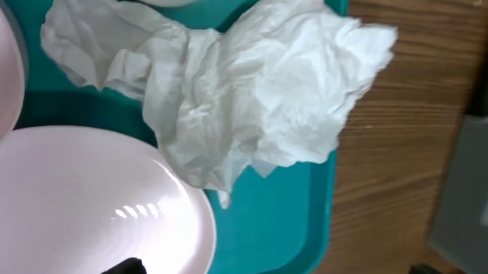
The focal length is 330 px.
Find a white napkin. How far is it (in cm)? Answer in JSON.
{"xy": [249, 91], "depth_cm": 18.7}
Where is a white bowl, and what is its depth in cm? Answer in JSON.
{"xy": [72, 200], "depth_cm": 23.0}
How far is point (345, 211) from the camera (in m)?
0.327
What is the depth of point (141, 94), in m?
0.189
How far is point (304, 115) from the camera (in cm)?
21.3
